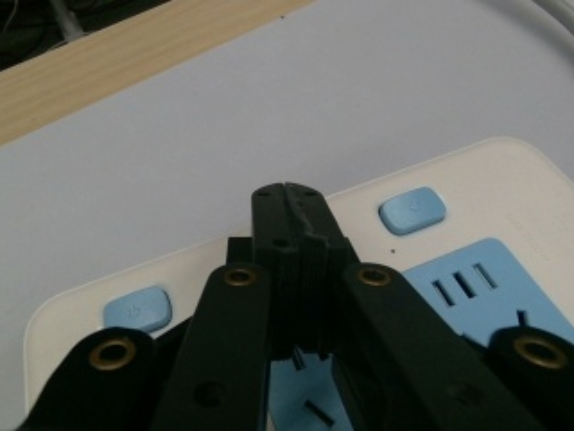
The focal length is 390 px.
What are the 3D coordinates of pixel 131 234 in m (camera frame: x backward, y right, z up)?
(-0.150, -0.062, -0.007)

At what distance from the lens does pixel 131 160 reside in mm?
170

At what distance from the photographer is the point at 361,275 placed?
7.3 cm

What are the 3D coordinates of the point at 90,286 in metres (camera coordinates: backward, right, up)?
(-0.108, -0.057, -0.020)

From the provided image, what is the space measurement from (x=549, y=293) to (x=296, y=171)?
0.095 metres

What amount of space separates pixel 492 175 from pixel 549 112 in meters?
0.079

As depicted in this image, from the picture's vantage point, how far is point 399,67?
0.641 feet

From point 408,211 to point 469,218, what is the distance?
0.018 m

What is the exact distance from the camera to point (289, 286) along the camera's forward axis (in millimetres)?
79

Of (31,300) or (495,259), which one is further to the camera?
(31,300)

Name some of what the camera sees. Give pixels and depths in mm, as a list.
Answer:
- blue socket panel (485,288): 105 mm
- power strip (504,180): 123 mm

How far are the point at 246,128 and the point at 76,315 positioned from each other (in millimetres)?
108

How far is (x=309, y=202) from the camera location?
9.7cm

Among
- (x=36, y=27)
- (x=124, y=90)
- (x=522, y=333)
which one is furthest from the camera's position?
(x=36, y=27)

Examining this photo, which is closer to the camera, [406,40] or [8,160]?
[8,160]

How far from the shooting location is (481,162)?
0.127 metres

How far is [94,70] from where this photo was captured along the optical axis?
23.6 centimetres

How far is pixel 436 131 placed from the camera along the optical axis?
0.172m
